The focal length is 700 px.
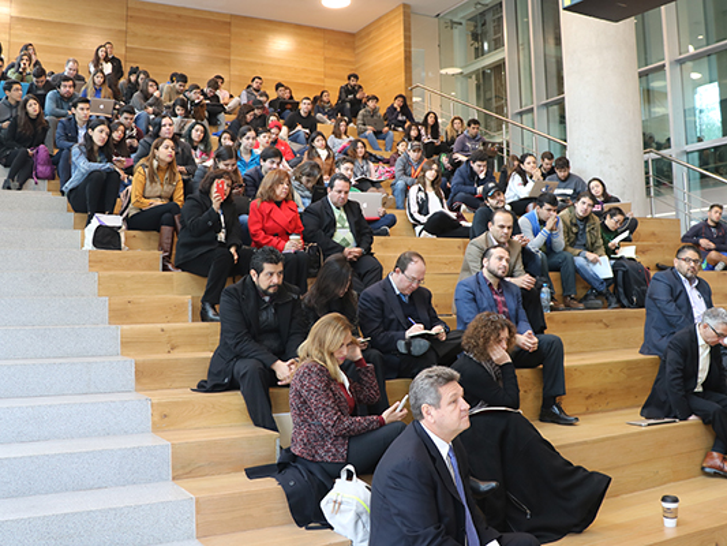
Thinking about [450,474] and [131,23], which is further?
[131,23]

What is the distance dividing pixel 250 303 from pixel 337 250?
1.36 metres

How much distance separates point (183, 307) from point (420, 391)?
2.57m

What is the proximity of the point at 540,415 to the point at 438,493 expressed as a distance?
2.17 m

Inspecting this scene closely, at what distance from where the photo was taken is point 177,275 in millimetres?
4866

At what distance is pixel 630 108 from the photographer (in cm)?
775

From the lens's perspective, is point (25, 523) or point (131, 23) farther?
point (131, 23)

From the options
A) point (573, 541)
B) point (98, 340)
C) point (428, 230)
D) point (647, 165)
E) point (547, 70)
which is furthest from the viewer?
point (547, 70)

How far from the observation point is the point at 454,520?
8.02 feet

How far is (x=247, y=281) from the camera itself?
3.93 metres

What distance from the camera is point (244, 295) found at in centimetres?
389

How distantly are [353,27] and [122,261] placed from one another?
11.0 m

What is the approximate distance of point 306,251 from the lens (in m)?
4.94

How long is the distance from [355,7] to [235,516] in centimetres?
1222

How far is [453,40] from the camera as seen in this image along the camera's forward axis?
13888 mm

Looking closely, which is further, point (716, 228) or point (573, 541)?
point (716, 228)

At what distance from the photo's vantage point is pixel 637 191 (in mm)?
7768

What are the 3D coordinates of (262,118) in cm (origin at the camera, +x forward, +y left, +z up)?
(936, 134, 206)

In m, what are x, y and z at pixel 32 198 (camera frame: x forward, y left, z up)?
(5.71, 2.69, 0.60)

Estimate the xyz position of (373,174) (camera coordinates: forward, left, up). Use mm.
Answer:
(8382, -115, 1182)

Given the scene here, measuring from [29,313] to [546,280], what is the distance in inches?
151

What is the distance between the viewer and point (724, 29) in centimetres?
979

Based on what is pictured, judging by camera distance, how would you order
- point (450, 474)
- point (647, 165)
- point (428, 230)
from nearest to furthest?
point (450, 474), point (428, 230), point (647, 165)
